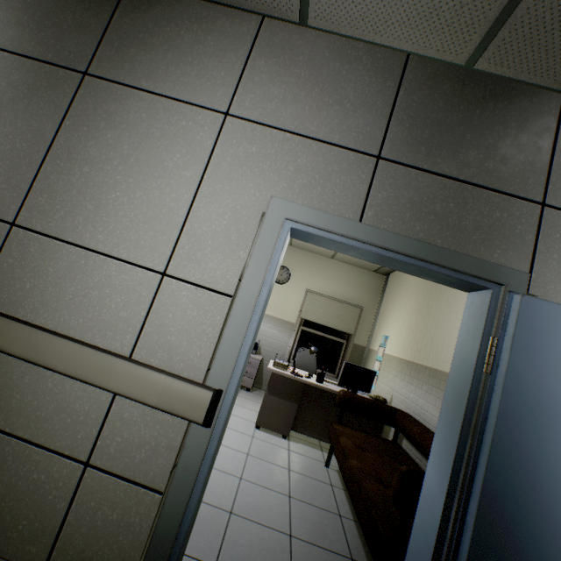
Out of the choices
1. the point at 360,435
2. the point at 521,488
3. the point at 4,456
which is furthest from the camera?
the point at 360,435

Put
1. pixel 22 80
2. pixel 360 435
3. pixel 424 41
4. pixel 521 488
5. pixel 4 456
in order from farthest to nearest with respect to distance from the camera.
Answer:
pixel 360 435, pixel 22 80, pixel 424 41, pixel 4 456, pixel 521 488

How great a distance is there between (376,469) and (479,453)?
1.59 meters

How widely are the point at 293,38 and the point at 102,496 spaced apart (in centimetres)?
272

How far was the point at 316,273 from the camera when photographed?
21.5 feet

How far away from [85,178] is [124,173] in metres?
0.23

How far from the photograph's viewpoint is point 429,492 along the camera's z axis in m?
1.44

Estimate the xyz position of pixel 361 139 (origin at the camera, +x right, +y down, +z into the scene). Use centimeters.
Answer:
(46, -80, 160)

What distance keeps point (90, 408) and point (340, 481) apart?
3.05m

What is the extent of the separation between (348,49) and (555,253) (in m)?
1.64

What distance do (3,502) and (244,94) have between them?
2480 millimetres

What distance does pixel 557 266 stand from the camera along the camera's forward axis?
58.1 inches

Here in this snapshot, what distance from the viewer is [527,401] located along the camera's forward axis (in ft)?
4.18

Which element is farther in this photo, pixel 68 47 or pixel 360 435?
pixel 360 435

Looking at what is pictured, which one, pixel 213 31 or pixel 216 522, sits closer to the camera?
pixel 213 31

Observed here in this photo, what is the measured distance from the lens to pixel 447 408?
150 centimetres

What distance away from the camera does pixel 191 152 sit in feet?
5.30

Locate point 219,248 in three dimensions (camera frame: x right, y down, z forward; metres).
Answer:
(-0.33, -0.17, 1.53)

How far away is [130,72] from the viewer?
1.70 meters

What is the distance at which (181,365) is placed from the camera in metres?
1.44

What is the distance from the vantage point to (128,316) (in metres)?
1.48

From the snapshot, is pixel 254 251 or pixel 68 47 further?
pixel 68 47

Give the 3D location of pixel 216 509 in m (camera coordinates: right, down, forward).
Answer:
(-0.50, 1.81, 2.22)
